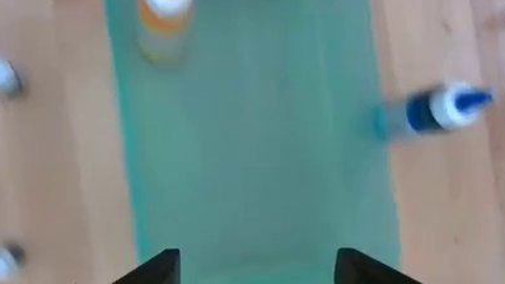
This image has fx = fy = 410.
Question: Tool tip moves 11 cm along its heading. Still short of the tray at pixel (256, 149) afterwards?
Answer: Yep

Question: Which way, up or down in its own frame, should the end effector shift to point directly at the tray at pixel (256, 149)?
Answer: Down

